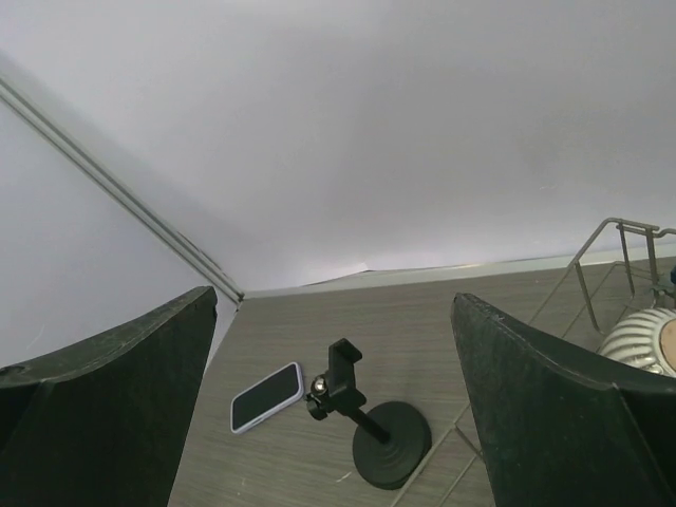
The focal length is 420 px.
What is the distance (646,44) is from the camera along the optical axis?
0.398m

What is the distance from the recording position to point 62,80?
0.679m

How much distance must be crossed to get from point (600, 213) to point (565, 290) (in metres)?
0.115

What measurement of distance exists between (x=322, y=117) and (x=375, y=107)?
0.268 ft

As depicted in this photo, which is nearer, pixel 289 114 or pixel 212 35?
pixel 212 35

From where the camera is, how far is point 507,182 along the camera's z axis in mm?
569

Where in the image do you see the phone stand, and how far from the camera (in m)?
[375, 425], 0.521 m

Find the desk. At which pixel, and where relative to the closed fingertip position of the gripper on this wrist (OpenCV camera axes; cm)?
[423, 343], offset (13.0, 12.1, 48.4)

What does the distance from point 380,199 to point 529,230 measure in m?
0.232

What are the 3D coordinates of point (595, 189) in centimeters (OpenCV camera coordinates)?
(33.3, -8.2, 53.3)

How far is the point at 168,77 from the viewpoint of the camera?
61.2cm

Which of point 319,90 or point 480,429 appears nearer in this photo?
point 480,429

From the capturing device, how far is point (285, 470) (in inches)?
24.25

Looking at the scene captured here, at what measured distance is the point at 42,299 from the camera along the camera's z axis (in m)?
0.728

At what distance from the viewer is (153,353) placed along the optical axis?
102 mm

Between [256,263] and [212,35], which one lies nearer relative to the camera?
[212,35]

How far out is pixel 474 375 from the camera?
4.92 inches

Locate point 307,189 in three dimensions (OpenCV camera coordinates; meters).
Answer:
(-0.054, -0.108, 0.709)

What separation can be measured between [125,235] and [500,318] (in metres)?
0.896
